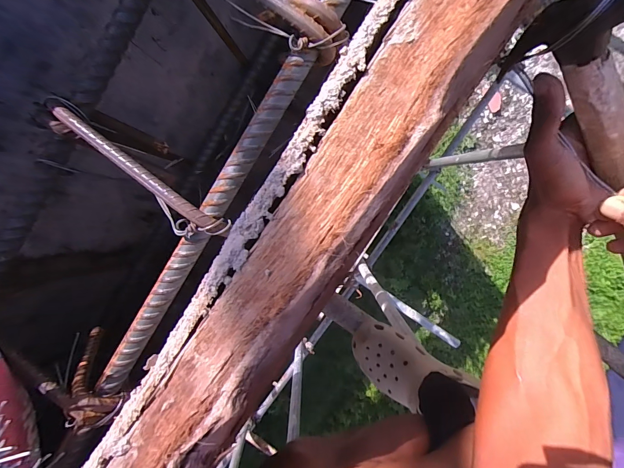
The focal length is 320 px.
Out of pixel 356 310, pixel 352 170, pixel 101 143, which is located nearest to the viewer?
pixel 352 170

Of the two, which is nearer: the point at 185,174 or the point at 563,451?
the point at 563,451

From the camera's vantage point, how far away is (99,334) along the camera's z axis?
11.41 inches

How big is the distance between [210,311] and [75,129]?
17.6 centimetres

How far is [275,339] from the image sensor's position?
5.43 inches

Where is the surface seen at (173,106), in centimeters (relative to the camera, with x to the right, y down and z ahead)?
(-18.7, -17.3, 43.6)

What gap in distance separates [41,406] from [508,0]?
0.415m

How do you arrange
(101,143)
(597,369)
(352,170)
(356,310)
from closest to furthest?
(352,170), (101,143), (597,369), (356,310)

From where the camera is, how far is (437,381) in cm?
36.2

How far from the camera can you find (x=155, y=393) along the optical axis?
0.142m

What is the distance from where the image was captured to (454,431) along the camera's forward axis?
325mm

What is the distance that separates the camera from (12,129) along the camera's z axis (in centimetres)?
27.0

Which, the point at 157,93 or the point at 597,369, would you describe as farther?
the point at 157,93

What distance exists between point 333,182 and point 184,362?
100mm

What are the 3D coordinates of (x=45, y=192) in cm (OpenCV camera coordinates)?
(-27.4, -4.2, 33.0)

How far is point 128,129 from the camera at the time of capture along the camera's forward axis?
0.912 feet

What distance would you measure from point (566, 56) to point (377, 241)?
5.242 ft

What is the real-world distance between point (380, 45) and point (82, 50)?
0.299 meters

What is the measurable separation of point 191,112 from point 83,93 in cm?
25.6

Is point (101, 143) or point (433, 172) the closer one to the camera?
point (101, 143)

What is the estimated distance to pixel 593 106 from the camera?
258mm

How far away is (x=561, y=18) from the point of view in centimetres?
23.3

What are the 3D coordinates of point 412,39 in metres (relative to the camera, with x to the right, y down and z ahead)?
(0.038, -0.074, 0.123)
